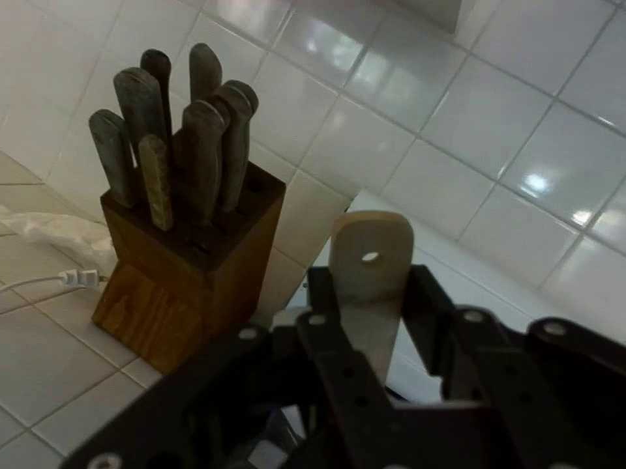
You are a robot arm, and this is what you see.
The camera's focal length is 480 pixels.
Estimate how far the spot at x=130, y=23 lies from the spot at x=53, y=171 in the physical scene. 24.3 cm.
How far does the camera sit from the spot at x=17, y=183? 64.2 cm.
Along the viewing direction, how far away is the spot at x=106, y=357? 43.5 cm.
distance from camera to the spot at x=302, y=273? 64.3 cm.
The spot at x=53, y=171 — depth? 69.1 cm.
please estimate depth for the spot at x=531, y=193 58.2 cm.
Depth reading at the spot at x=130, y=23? 64.1 cm.
